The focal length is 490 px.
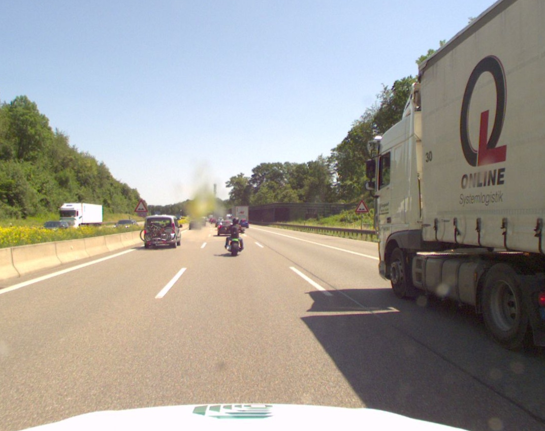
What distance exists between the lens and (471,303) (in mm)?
6944

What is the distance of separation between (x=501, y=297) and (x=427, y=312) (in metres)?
2.12

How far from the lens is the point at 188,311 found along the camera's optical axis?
8182 millimetres

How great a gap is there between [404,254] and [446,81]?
10.7 ft

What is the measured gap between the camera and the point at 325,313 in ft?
26.5

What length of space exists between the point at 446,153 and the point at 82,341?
5686 mm

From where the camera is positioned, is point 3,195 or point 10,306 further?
point 3,195

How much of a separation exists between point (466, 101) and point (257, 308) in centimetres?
454

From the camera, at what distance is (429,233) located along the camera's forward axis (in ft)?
27.0

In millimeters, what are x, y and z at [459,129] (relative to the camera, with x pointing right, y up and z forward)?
(2538, 1160, 7065)

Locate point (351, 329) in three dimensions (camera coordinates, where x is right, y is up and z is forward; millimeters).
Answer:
(1049, -1556, 6911)

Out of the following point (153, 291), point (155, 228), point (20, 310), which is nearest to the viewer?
point (20, 310)

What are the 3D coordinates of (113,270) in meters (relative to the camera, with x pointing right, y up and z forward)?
(-5.01, -1.70, 14.88)

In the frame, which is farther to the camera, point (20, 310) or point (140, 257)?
point (140, 257)

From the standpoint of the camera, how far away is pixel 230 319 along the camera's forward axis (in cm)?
755

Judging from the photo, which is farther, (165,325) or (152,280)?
(152,280)

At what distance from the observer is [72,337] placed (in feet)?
20.8

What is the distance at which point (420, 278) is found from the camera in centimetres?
868

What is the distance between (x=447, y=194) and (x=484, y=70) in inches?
71.0

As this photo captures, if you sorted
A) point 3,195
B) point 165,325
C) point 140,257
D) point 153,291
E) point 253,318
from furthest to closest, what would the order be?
point 3,195
point 140,257
point 153,291
point 253,318
point 165,325

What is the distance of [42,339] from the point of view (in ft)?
20.2

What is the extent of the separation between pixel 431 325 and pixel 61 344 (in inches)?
199

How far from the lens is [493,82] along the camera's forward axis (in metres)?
6.10
